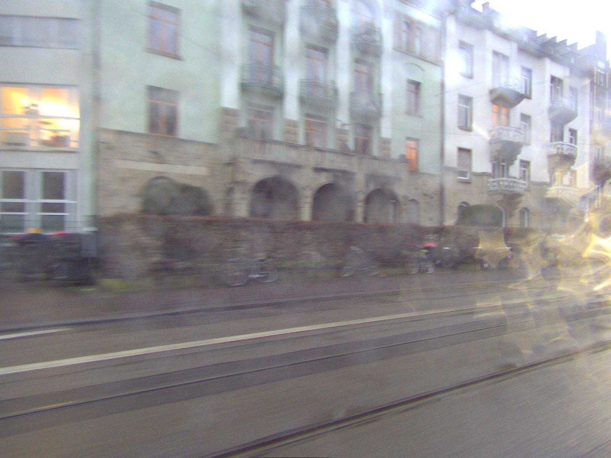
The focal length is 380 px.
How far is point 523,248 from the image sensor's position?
19.8 meters

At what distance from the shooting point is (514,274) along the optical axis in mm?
14567

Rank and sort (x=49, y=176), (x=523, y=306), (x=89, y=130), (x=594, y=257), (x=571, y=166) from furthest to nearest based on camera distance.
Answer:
1. (x=571, y=166)
2. (x=594, y=257)
3. (x=49, y=176)
4. (x=89, y=130)
5. (x=523, y=306)

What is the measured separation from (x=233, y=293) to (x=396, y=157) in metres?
13.7

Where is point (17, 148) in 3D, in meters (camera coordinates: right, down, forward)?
(-12.97, -3.50, 16.64)

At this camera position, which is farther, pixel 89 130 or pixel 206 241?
pixel 89 130

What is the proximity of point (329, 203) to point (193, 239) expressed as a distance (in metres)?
9.34

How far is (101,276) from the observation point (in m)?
9.25

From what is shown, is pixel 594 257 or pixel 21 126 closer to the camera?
pixel 21 126

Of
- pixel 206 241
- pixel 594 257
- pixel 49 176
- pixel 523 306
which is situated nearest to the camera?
pixel 523 306

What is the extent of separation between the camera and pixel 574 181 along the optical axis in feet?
114

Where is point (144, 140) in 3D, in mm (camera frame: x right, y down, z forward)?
(-6583, -3489, 15283)

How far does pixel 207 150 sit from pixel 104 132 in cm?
409

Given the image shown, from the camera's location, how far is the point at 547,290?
35.7 feet

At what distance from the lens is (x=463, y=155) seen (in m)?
26.7

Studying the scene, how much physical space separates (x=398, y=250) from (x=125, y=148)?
38.2ft

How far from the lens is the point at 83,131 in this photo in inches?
558

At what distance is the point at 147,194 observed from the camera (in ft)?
35.9

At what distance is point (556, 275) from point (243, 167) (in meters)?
13.5

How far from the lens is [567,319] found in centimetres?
692

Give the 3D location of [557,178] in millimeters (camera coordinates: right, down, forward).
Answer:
(21403, -4154, 32529)

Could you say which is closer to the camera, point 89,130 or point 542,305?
point 542,305

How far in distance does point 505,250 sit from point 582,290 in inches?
298
